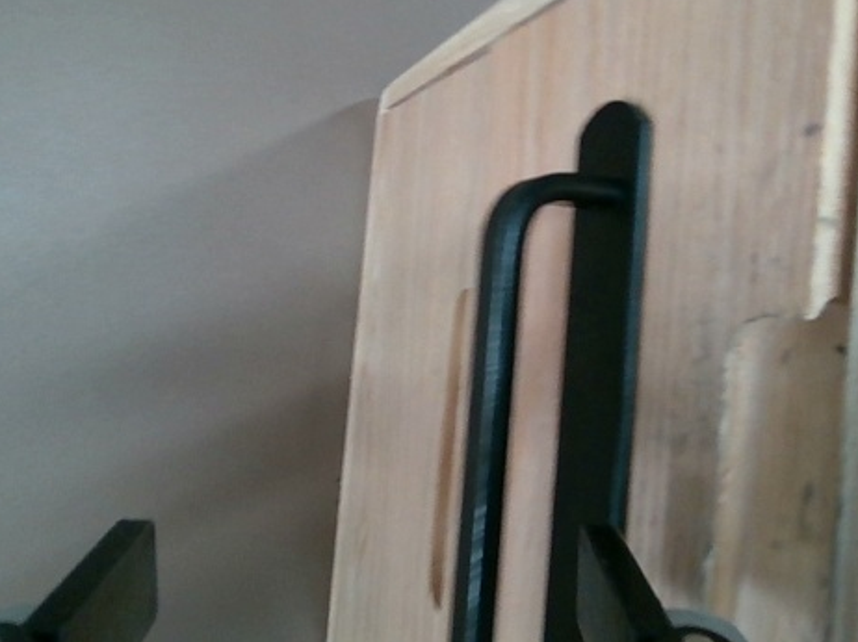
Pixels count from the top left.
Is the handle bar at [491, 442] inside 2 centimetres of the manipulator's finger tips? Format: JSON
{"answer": false}
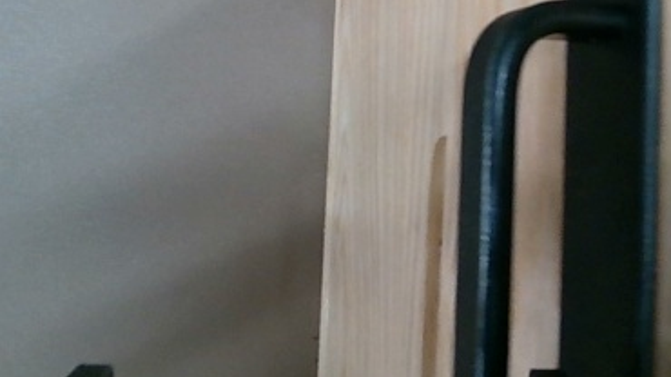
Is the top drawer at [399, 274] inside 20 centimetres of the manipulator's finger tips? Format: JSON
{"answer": true}
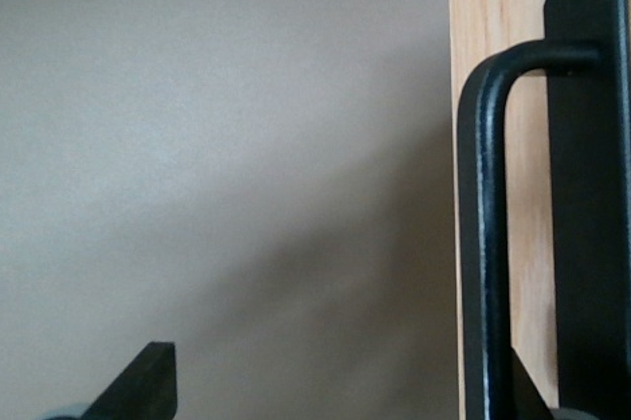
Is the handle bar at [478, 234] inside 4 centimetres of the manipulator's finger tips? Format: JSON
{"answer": false}
